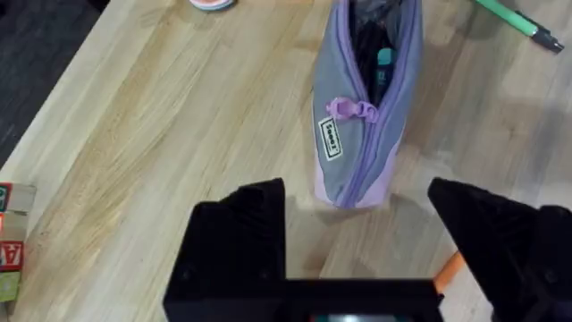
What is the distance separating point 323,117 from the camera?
306mm

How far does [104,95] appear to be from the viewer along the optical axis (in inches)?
16.20

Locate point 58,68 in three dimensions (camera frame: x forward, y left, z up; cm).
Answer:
(146.0, 100.9, 43.0)

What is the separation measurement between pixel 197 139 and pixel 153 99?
0.082 meters

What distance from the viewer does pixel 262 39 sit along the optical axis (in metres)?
0.400

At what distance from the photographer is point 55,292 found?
355 millimetres

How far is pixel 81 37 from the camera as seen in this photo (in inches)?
58.36

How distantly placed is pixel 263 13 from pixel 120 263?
338 millimetres

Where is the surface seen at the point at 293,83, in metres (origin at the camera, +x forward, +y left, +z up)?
(0.380, -0.012, 0.094)

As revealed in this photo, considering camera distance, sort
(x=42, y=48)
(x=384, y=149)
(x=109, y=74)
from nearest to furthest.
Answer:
(x=384, y=149), (x=109, y=74), (x=42, y=48)

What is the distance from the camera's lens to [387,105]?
0.261m

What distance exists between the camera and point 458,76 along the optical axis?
355 millimetres

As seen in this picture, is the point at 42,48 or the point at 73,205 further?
the point at 42,48

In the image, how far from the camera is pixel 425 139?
343 mm

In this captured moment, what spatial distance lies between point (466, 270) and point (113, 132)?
0.415 metres

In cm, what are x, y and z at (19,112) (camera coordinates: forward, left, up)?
(142.8, 116.0, 22.9)

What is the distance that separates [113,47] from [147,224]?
9.45 inches

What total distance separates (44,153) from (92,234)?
0.128 meters

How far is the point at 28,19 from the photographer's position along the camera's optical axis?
5.094 ft

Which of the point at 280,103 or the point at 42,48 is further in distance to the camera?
the point at 42,48

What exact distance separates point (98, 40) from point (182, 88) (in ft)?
0.484

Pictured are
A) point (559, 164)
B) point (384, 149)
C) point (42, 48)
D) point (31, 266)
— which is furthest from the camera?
point (42, 48)
